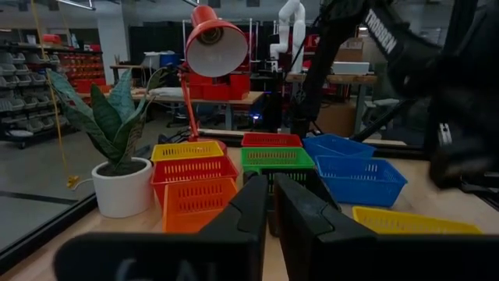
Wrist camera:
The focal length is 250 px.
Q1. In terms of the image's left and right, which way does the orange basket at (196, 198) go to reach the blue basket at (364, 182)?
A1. right

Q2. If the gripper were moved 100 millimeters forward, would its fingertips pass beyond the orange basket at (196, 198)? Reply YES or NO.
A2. NO

